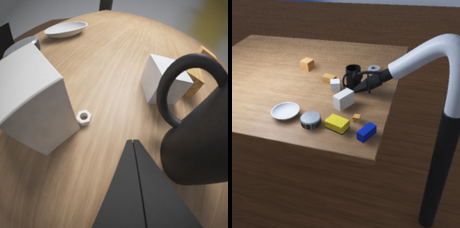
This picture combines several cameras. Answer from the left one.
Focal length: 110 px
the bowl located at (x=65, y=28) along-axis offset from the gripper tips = 25 centimetres
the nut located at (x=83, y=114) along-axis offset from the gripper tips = 2 centimetres
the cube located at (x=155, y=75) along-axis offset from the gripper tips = 4 centimetres
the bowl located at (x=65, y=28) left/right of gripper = Left
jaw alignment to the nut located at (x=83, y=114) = Left by 5 centimetres, then up by 2 centimetres
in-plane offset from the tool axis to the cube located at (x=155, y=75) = Right by 3 centimetres, then up by 5 centimetres
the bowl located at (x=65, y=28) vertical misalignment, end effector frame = Up by 19 centimetres
